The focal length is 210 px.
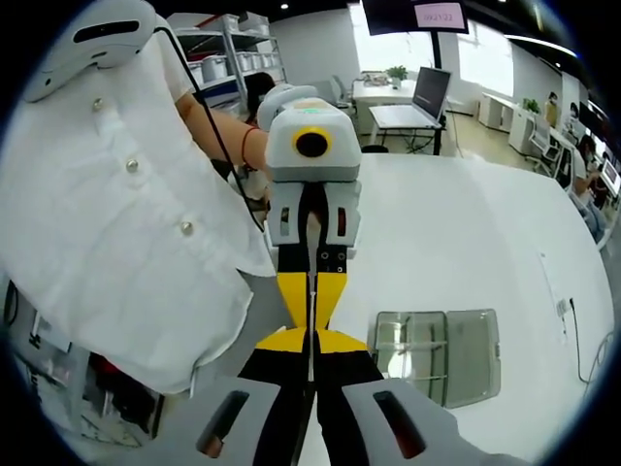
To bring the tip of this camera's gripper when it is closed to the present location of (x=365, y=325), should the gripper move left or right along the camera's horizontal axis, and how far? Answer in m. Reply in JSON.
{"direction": "right", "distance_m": 0.090}

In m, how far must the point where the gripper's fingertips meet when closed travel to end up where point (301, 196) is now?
0.11

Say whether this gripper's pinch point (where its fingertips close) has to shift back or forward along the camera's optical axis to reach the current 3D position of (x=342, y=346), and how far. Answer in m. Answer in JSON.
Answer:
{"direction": "back", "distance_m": 0.040}

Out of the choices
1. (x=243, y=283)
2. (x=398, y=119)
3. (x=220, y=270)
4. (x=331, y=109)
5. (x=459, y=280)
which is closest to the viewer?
(x=331, y=109)

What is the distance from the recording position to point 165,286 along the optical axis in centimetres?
14.7

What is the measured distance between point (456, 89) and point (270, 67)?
12.765 feet

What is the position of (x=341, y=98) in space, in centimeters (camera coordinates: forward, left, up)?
(279.0, -48.5, 227.4)

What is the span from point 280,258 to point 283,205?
4.6cm

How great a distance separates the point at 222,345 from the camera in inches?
8.21

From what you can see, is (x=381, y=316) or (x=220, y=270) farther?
(x=381, y=316)

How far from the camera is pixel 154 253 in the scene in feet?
0.46

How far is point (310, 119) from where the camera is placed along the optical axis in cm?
12.0

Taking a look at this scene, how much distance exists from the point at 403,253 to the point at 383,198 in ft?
0.63

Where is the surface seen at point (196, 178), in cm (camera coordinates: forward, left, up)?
(19.2, 12.6, 6.4)

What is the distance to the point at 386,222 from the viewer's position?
477mm

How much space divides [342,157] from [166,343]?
0.755 ft

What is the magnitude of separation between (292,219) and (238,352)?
7.77 inches

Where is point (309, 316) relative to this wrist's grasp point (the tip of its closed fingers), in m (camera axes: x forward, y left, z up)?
(0.005, 0.006, 0.008)

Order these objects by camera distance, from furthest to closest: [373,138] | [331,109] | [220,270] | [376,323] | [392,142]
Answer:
1. [392,142]
2. [373,138]
3. [376,323]
4. [220,270]
5. [331,109]

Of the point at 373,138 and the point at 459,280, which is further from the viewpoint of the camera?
the point at 373,138

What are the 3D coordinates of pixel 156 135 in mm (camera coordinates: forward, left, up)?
(141, 154, 101)

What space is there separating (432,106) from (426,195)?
467 millimetres

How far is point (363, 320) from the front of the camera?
13.08 inches

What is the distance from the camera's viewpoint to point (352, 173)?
161 millimetres

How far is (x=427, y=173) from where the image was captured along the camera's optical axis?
0.58m

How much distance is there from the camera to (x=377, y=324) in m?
0.28

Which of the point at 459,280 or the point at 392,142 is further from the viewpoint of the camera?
the point at 392,142
